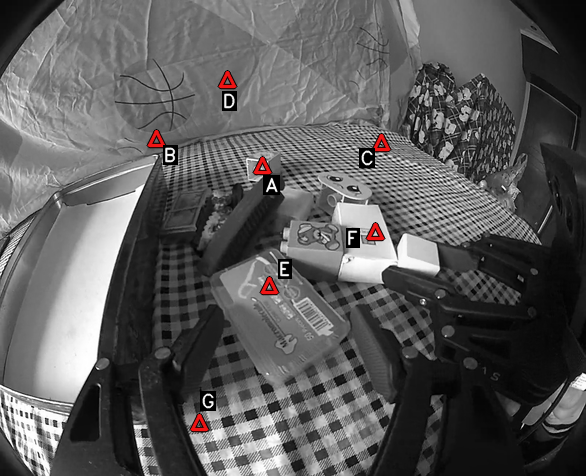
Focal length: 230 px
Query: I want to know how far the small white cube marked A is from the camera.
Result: 26.6 centimeters
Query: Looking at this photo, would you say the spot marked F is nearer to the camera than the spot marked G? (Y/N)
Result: N
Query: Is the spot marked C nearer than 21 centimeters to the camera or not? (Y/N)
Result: N
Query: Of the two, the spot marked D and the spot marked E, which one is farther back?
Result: the spot marked D
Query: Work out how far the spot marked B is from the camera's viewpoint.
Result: 34.3 centimeters
